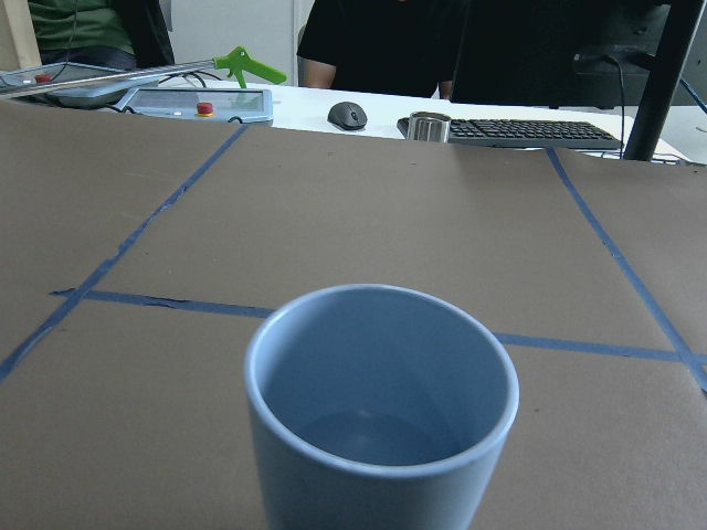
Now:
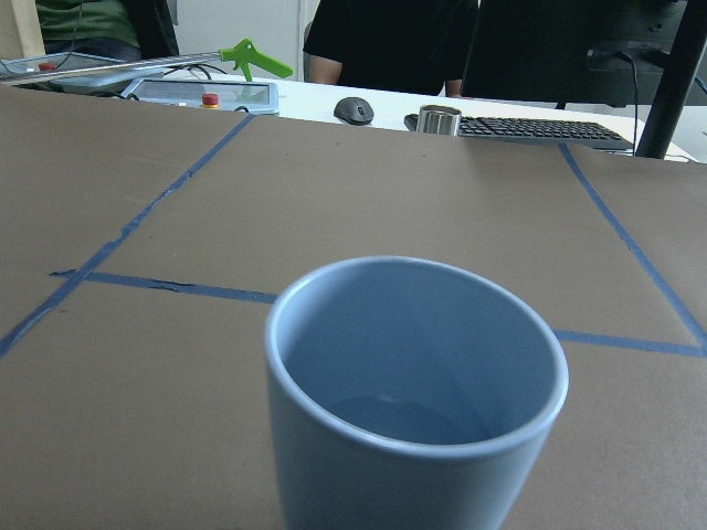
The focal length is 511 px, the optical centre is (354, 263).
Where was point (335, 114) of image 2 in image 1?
[329, 119]
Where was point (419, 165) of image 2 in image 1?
[408, 173]
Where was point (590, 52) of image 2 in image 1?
[577, 56]
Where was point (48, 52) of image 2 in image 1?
[44, 62]
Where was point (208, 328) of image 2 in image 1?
[202, 344]
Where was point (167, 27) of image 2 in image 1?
[161, 33]
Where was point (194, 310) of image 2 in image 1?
[189, 326]
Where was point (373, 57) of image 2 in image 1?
[367, 60]
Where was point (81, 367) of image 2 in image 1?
[81, 384]
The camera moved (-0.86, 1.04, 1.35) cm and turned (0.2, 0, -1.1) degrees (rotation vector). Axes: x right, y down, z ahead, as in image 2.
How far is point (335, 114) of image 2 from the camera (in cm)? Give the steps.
In image 1: (329, 119)
Lens distortion: small
With the camera's turn undone = (329, 119) rotated by (-0.2, 0, 1.1) degrees = (332, 120)
Parallax in y = 120 - 114 = 6 px, too small to triangulate
Depth by eye: about 105.9 cm
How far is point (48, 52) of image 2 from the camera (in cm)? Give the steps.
In image 1: (44, 62)
Lens distortion: small
With the camera's turn undone = (44, 62) rotated by (-0.2, 0, 1.1) degrees = (48, 58)
Parallax in y = 58 - 52 = 6 px, too small to triangulate
Depth by eye: about 142.3 cm
